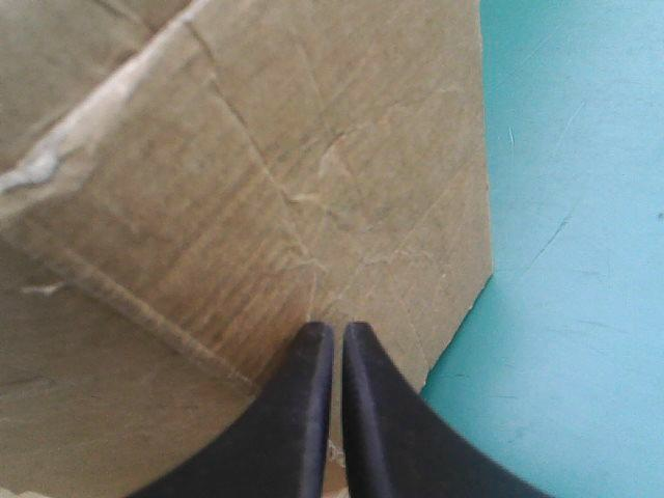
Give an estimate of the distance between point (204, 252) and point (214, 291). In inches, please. 0.3 inches.
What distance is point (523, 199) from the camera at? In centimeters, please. 23.7 centimeters.
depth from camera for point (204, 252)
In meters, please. 0.088 meters.
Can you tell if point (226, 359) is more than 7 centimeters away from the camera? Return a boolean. True
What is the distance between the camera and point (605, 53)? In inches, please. 10.1 inches.
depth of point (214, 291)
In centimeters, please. 9.2 centimeters.
